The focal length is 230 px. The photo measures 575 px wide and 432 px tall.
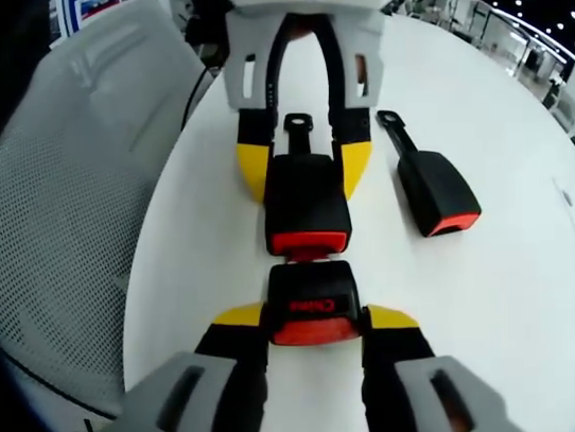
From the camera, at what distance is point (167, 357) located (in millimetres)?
113

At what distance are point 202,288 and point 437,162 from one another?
199 millimetres

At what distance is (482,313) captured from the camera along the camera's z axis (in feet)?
0.357

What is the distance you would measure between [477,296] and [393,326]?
0.107 metres

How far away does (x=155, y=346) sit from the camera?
0.116m

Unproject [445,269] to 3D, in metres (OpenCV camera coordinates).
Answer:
(0.114, 0.040, 0.131)

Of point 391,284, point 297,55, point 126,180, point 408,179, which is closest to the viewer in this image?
point 391,284

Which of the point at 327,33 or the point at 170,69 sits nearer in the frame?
the point at 327,33

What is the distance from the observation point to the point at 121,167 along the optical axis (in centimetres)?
17.7

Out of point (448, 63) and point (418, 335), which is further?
point (448, 63)

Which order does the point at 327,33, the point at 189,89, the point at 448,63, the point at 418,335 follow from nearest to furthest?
the point at 418,335, the point at 327,33, the point at 189,89, the point at 448,63

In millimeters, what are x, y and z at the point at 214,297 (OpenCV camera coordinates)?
(-48, 53, 134)

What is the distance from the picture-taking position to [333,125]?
0.417ft

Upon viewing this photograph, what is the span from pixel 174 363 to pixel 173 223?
127 mm

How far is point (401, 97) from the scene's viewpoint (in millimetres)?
245

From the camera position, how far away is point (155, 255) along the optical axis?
0.151 m

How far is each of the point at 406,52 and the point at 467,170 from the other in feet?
1.291

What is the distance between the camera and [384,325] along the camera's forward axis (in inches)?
3.17

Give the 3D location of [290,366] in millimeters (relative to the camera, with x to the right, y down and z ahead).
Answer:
(0, 89, 111)

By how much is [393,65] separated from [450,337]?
1.376ft

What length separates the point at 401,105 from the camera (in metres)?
0.232

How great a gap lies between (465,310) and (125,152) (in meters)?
0.331

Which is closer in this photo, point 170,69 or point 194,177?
point 194,177
